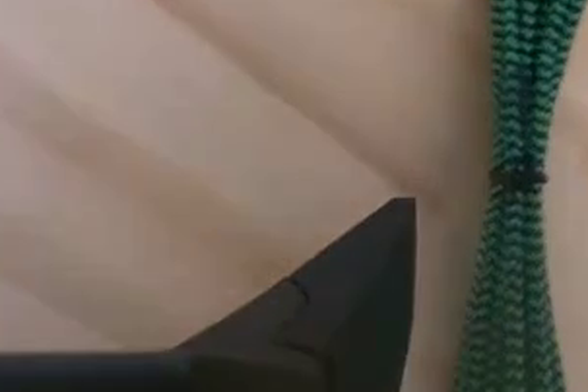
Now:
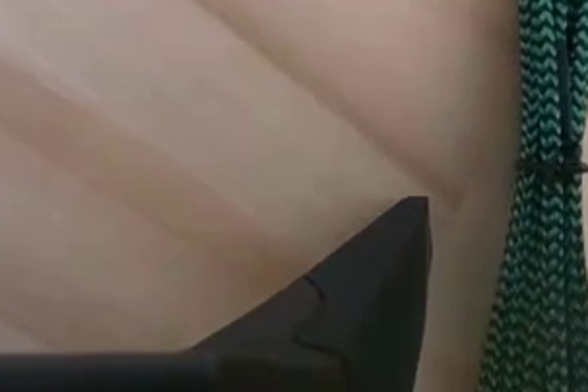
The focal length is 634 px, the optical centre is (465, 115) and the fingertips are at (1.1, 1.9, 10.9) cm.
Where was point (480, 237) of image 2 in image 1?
[459, 236]
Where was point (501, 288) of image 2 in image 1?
[473, 282]
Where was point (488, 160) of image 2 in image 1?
[466, 167]
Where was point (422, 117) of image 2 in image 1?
[403, 128]
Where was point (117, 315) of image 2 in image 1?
[143, 301]
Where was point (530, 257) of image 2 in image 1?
[496, 257]
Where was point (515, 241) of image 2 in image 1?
[485, 243]
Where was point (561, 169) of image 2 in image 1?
[522, 179]
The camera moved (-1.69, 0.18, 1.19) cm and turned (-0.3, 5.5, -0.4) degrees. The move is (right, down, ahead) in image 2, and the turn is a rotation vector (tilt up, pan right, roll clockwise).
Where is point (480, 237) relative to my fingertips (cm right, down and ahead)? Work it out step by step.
In image 1: (459, 236)
Lens distortion: small
With the camera's turn undone = (459, 236) rotated by (0.3, -5.5, 0.4) degrees = (397, 233)
Shift in x = 397 - 480 = -83 px
Pixels from centre = 397 - 465 = -68 px
Depth = (focal length * move right - pixels from centre * move ahead) / shift = (634 * (-1.69) - (-68) * 1.19) / (-83) = (-1071.46 - (-80.92)) / (-83) = -990.54 / (-83) = 11.9 cm
Right of the camera = (x - centre x) * depth / focal length = (480 - 465) * 11.9 / 634 = 0.3 cm
Down from the camera = (y - centre y) * depth / focal length = (237 - 115) * 11.9 / 634 = 2.3 cm
Offset = (right, down, depth) - fingertips = (0.3, 2.3, 11.9) - (1.1, 1.9, 10.9) = (-0.8, 0.4, 1.0) cm
Between the fingers? maybe
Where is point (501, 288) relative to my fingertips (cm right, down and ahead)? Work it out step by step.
In image 1: (473, 282)
Lens distortion: small
With the camera's turn undone = (473, 282) rotated by (0.3, -5.5, 0.4) degrees = (411, 279)
Shift in x = 411 - 501 = -90 px
Pixels from centre = 411 - 465 = -54 px
Depth = (focal length * move right - pixels from centre * move ahead) / shift = (634 * (-1.69) - (-54) * 1.19) / (-90) = (-1071.46 - (-64.26)) / (-90) = -1007.2 / (-90) = 11.2 cm
Right of the camera = (x - centre x) * depth / focal length = (501 - 465) * 11.2 / 634 = 0.6 cm
Down from the camera = (y - centre y) * depth / focal length = (288 - 115) * 11.2 / 634 = 3.1 cm
Offset = (right, down, depth) - fingertips = (0.6, 3.1, 11.2) - (1.1, 1.9, 10.9) = (-0.5, 1.2, 0.3) cm
Between the fingers? maybe
